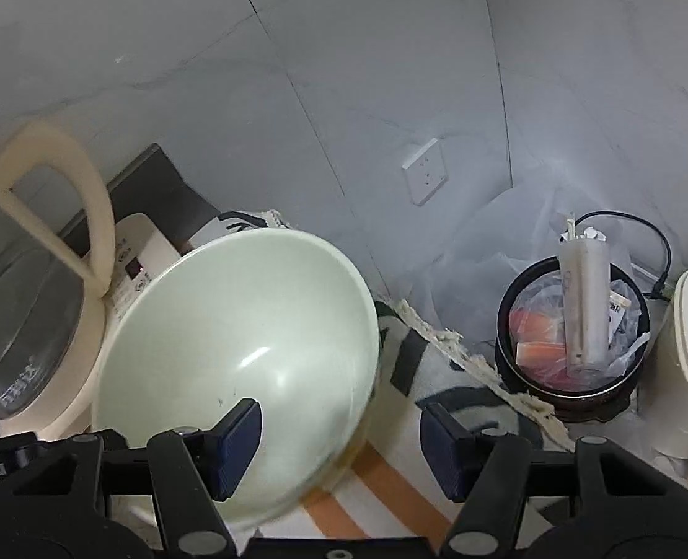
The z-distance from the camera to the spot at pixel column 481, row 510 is 6.3cm.
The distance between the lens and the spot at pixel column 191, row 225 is 37.7cm.
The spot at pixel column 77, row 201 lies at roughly 38.7cm from the camera.
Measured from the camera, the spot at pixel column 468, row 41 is 63.9cm away.
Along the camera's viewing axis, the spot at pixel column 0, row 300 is 22.7cm out.
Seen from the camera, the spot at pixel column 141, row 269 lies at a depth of 33.5cm.
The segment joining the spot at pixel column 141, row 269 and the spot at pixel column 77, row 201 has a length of 13.0cm.
